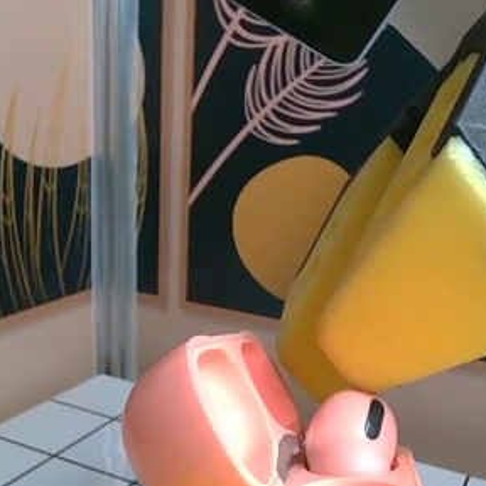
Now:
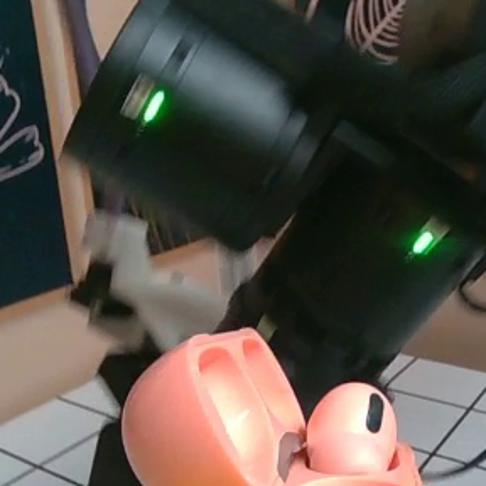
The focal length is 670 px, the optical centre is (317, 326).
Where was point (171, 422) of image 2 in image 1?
moved
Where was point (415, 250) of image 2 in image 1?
hidden
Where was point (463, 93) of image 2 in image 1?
moved
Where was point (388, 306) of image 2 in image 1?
moved
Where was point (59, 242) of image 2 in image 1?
out of view
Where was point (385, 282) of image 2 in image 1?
moved
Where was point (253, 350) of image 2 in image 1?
moved
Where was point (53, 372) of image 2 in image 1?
out of view
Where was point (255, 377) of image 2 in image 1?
moved
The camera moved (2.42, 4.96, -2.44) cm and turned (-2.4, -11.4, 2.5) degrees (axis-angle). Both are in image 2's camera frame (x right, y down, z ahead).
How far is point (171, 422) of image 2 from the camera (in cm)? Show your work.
Same point in image 1: it moved, so can't triangulate
Depth ≈ 7.5 cm
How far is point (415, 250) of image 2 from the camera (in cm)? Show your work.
Same point in image 1: hidden, so can't triangulate
Depth ≈ 19.2 cm
